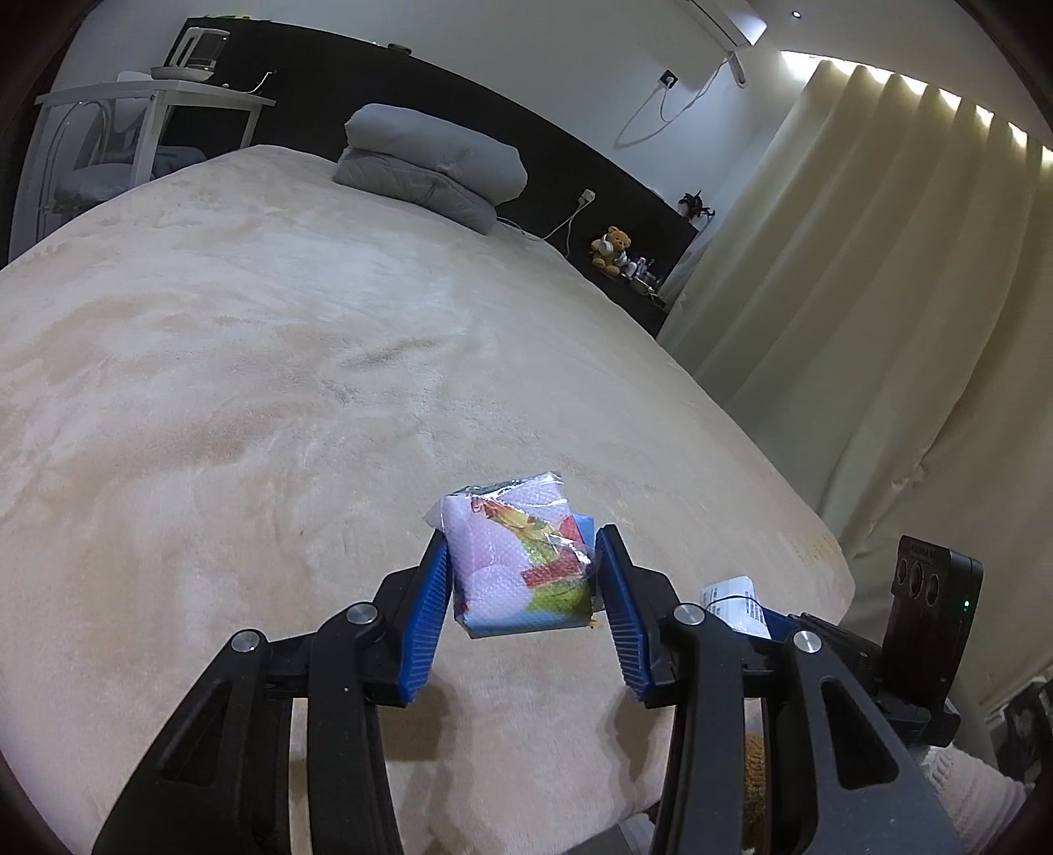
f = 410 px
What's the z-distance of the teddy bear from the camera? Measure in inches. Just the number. 76.7
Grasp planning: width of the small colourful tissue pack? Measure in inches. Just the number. 1.6
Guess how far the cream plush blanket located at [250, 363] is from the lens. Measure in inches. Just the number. 10.1
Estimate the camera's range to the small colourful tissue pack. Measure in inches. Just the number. 4.4
